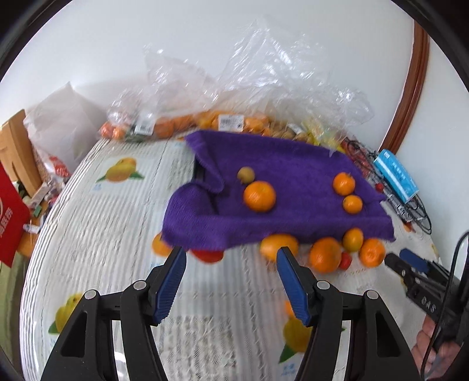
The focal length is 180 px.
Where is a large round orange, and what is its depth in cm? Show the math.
Position in the image: (259, 196)
Edge pixels: (243, 196), (275, 196)
Size in pixels = 275 − 243 = 32 px
Real size ≈ 4.2 cm
Depth = focal length × real size / size in pixels = 180 × 4.2 / 32 = 23.6 cm
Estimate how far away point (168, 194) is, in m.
0.24
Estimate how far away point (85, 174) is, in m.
0.24
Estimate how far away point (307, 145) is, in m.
0.34
